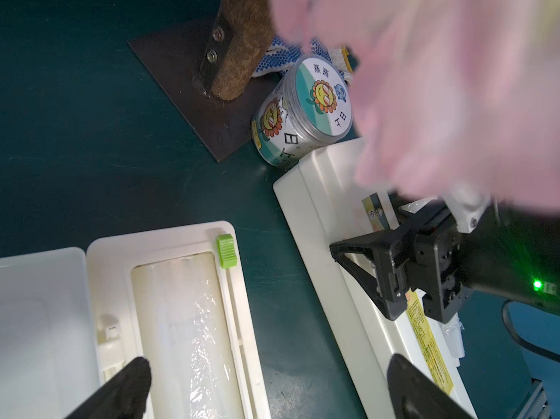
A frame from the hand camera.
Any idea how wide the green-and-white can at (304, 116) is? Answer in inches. For the green-and-white can at (304, 116), the width is 3.1 inches.
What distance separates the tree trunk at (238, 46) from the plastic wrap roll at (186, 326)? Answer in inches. Between the tree trunk at (238, 46) and the plastic wrap roll at (186, 326), the distance is 8.6 inches.
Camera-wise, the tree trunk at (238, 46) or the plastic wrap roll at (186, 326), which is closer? Of the tree trunk at (238, 46) and the plastic wrap roll at (186, 326), the shallower in depth is the plastic wrap roll.
